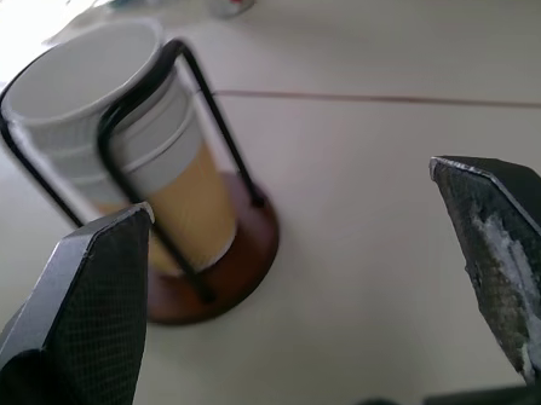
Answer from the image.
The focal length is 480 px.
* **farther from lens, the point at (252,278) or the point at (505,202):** The point at (252,278).
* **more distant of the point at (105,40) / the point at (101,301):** The point at (105,40).
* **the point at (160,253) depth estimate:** 24 cm.
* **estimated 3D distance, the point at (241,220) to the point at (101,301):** 19 cm.
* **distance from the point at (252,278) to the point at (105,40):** 13 cm.
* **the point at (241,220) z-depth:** 26 cm.
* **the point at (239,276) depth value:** 24 cm.
